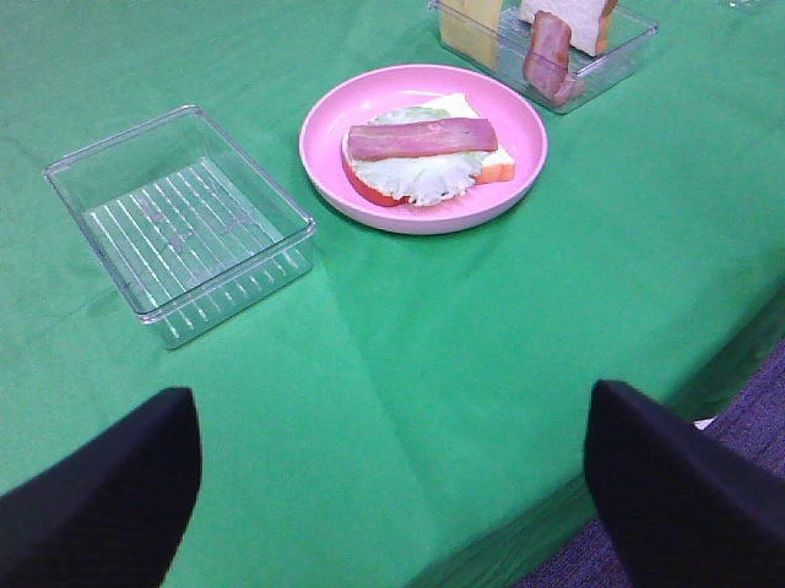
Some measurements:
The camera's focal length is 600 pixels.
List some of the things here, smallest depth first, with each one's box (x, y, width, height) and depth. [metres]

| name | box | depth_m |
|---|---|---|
| lettuce leaf | [352, 107, 136, 99] | 0.492 |
| clear plastic tray | [44, 105, 271, 243] | 0.492 |
| bread slice | [341, 93, 174, 114] | 0.507 |
| bacon slice | [347, 118, 151, 42] | 0.514 |
| pink plate | [299, 64, 249, 170] | 0.541 |
| bacon slice | [524, 11, 49, 94] | 0.558 |
| clear plastic tray | [429, 0, 228, 114] | 0.604 |

